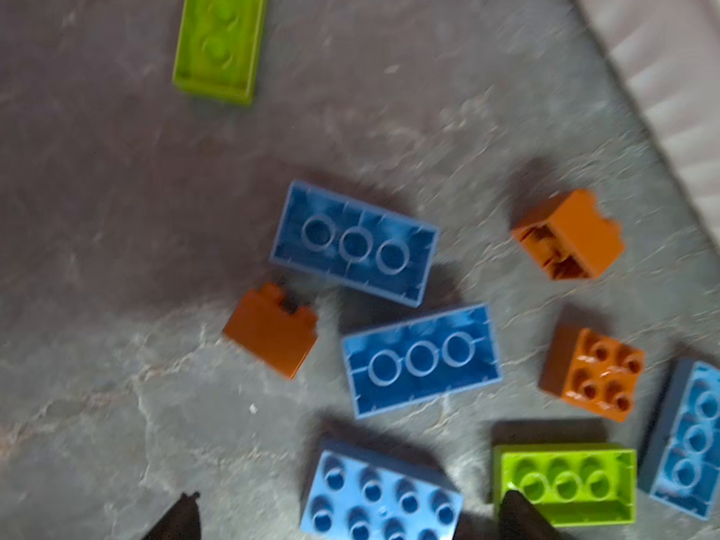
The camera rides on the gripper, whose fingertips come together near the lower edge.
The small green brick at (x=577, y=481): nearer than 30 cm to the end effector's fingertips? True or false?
True.
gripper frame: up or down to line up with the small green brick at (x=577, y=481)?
The gripper should go down.
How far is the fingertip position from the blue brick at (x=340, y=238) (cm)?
That's about 10.3 cm.
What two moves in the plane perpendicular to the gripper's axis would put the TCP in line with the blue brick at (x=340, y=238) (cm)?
Move 0.2 cm left and 2.7 cm up.
